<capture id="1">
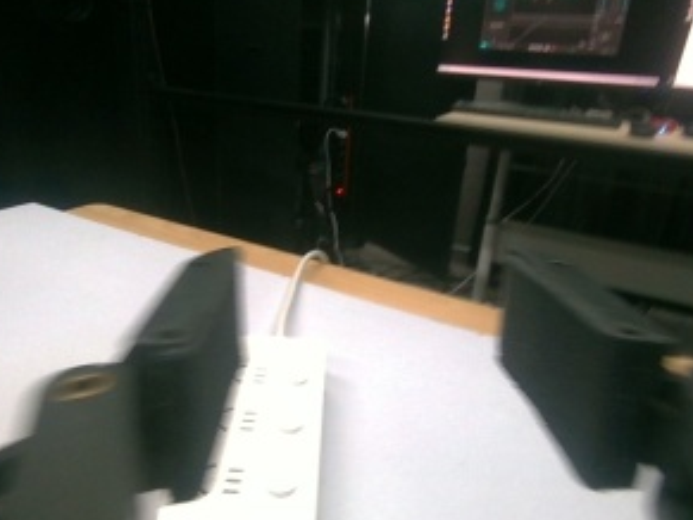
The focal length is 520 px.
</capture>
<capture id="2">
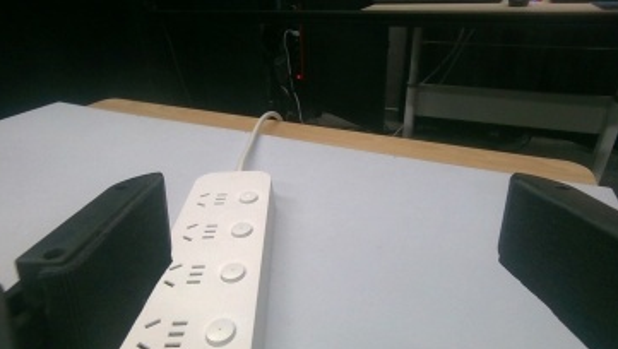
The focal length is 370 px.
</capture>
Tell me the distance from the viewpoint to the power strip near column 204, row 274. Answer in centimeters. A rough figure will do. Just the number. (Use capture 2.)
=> 22
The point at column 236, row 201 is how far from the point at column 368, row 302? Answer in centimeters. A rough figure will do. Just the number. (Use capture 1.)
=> 137
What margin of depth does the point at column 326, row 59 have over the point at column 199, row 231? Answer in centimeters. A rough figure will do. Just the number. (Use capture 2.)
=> 195
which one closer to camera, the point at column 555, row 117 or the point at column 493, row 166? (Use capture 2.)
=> point at column 493, row 166
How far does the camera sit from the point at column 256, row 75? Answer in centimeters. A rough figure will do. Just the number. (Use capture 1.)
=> 166
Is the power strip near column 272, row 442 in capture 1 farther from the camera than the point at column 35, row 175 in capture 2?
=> no
